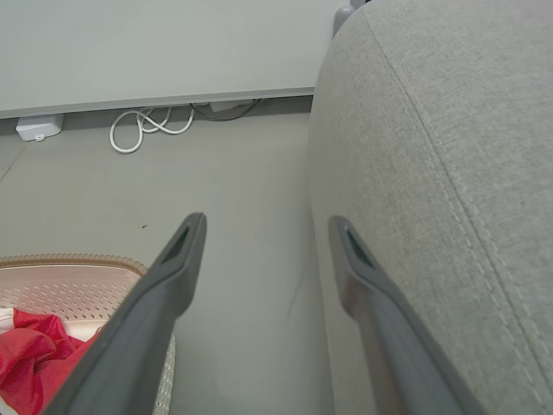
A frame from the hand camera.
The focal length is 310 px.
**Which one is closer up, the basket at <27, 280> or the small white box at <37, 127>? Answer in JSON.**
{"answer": "basket"}

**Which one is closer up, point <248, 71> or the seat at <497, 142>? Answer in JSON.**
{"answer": "seat at <497, 142>"}

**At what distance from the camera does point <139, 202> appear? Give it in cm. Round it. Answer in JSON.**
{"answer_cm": 58}

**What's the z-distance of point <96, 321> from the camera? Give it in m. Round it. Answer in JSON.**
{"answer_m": 0.41}

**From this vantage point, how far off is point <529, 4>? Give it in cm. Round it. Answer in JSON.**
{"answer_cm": 23}

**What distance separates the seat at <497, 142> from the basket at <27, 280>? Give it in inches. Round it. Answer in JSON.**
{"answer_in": 18}

